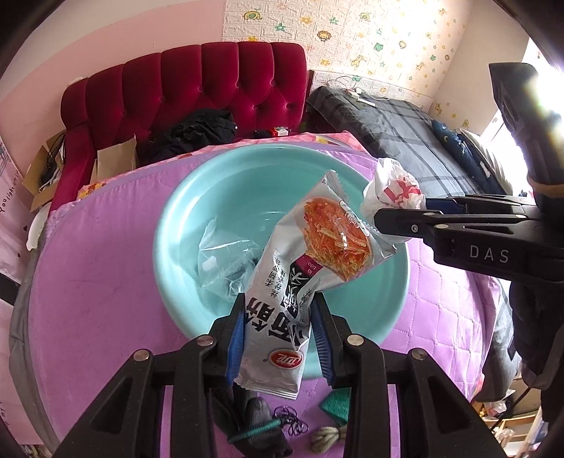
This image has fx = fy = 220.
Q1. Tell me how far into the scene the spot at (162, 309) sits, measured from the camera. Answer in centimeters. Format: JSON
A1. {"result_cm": 23.6}

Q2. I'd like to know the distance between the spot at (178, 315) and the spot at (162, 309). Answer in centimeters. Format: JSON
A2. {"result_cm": 10.8}

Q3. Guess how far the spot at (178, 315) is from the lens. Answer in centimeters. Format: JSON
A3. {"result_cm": 15.4}

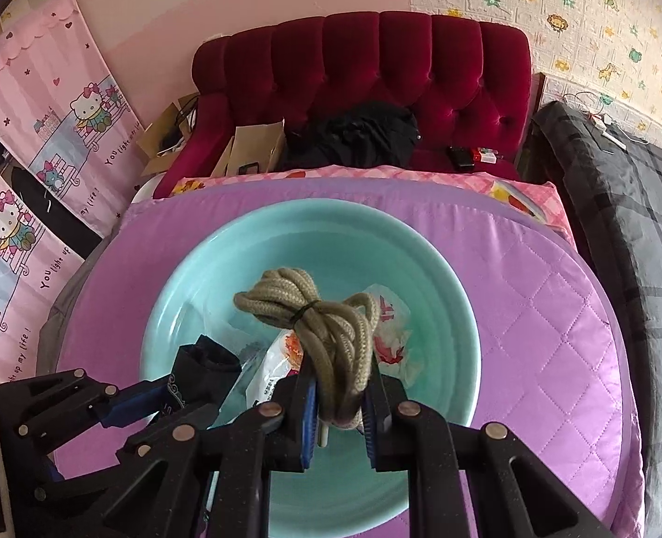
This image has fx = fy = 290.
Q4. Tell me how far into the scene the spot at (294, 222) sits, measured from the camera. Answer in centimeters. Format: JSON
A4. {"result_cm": 25.9}

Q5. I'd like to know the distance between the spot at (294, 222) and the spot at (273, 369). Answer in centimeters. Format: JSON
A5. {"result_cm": 13.0}

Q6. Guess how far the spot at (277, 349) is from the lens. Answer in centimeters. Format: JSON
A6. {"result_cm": 22.7}

